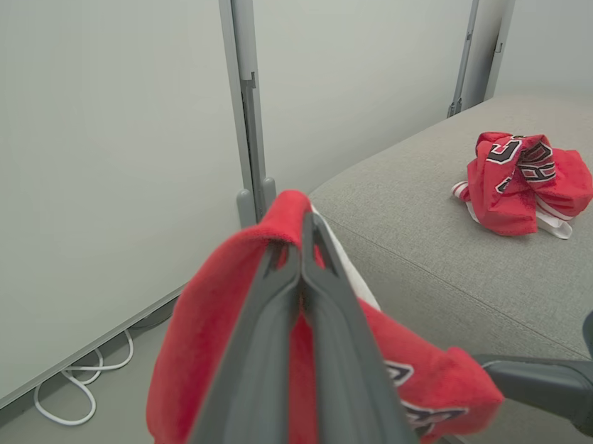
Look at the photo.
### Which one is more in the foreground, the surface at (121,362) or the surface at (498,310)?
The surface at (498,310)

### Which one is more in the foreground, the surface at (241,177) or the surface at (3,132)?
The surface at (3,132)

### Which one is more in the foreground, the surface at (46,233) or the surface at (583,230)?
The surface at (583,230)

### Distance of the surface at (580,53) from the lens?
About 1038 mm

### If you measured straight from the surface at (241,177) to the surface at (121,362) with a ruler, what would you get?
About 473 mm

